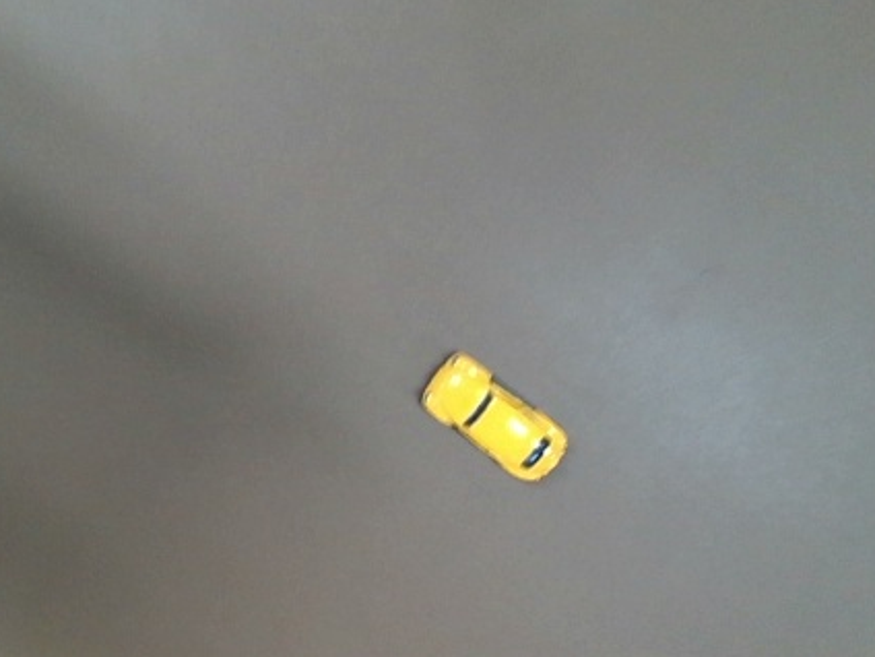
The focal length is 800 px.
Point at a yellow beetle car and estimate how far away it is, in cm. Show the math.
Location: (516, 434)
Endpoints: (436, 374), (555, 463)
Span in the image = √((555 − 436)² + (463 − 374)²) = 149 px
Physical span ≈ 10.3 cm
Distance = focal length × physical span ÷ span in the image = 800 × 10.3 ÷ 149 = 55.3 cm
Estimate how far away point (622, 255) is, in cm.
55.3
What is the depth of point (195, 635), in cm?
62.8
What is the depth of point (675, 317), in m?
0.554
